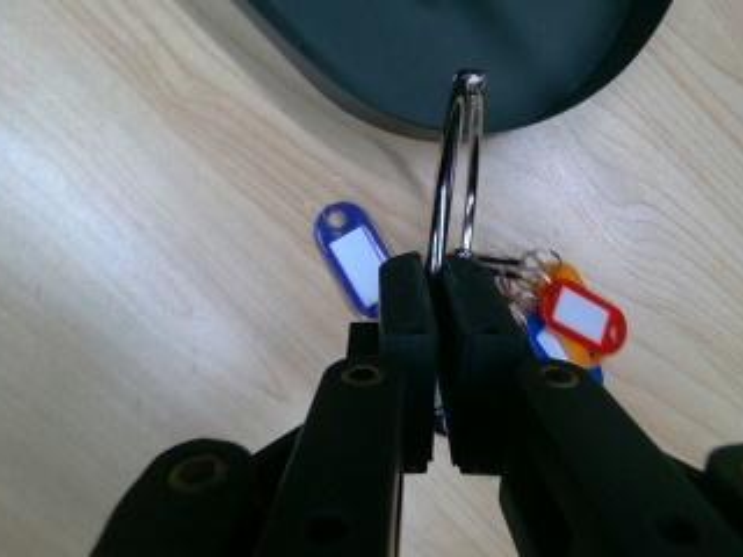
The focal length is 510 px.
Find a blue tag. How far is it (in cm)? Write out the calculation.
Position in the image: (356, 256)
Edges: (334, 271), (383, 244)
Size in the image = √((383 - 334)² + (271 - 244)²) = 56 px
Actual size ≈ 2.1 cm
Distance = focal length · actual size / size in the image = 510 · 2.1 / 56 = 19.1 cm
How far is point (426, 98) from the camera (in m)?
0.191
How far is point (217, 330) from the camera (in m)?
0.194
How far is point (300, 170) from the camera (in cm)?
19.0
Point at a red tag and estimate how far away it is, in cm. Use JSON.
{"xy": [586, 316], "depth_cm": 20.4}
